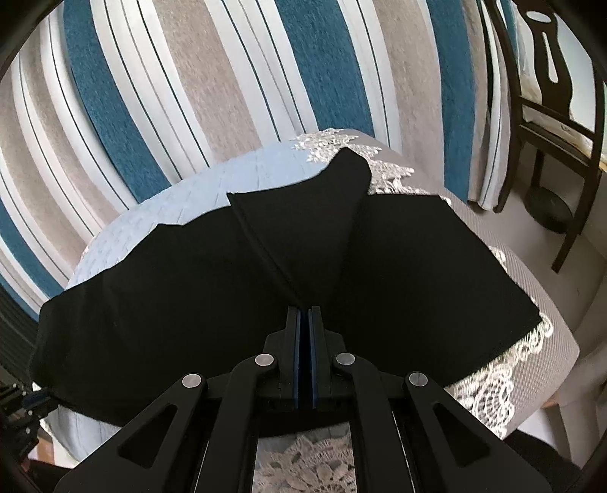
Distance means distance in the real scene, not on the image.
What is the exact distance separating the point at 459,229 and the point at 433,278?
0.060 metres

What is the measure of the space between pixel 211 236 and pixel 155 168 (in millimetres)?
389

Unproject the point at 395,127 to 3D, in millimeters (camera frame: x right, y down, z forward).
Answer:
(224, -306, 482)

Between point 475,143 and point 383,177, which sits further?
point 475,143

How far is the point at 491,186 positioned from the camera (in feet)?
1.858

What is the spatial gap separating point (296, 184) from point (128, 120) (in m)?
0.443

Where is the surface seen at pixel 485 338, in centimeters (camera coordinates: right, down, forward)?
(10.2, 4.8, 9.6)

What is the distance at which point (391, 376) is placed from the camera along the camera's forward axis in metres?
0.070

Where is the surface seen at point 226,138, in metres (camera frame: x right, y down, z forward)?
(-0.167, -0.249, 0.449)

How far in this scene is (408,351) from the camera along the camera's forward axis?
0.347ft

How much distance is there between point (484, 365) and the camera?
87mm

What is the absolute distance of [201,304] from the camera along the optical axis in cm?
15.8

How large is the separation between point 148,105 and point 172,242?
383 millimetres

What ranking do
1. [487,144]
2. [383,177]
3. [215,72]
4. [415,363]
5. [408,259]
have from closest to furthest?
[415,363] < [408,259] < [383,177] < [215,72] < [487,144]

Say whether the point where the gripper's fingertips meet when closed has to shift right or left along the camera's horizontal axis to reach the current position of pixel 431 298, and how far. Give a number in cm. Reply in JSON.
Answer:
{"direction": "right", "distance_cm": 7.5}

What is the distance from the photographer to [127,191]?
44.5 cm

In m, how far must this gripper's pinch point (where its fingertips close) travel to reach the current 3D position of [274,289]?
0.033

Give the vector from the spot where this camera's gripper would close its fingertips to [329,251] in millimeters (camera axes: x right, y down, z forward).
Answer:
(17, -38, 33)

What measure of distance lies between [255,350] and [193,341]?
4.8 centimetres

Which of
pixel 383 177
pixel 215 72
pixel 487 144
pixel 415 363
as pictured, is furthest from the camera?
pixel 487 144

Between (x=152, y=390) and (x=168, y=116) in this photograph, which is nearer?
(x=152, y=390)

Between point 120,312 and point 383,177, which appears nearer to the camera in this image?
point 120,312

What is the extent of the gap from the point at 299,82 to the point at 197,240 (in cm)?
42.4

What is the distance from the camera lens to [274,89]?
40.1cm

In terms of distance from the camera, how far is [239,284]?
162mm

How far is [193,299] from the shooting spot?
0.532 feet

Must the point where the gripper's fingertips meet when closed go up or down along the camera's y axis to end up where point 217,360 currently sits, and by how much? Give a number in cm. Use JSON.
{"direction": "down", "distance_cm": 2.9}
